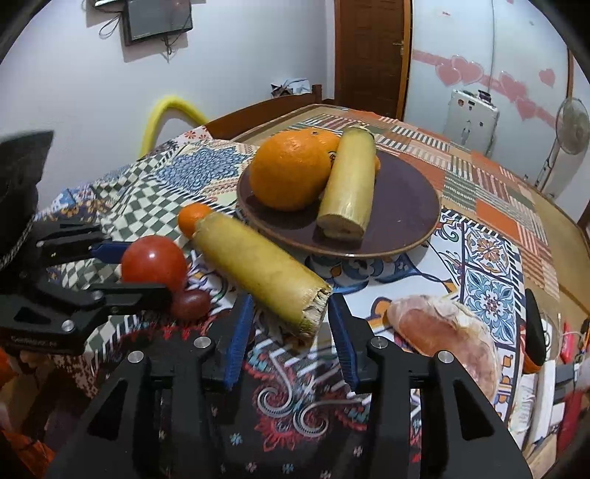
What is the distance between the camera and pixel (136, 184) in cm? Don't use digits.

Twenty-six centimetres.

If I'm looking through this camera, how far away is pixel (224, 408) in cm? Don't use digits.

Ten centimetres.

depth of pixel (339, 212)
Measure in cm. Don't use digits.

Fourteen centimetres.

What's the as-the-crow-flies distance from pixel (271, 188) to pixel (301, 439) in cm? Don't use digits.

Sixteen centimetres.

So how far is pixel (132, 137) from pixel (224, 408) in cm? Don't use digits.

One hundred thirty-six centimetres.

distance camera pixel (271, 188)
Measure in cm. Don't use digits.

Sixteen centimetres.

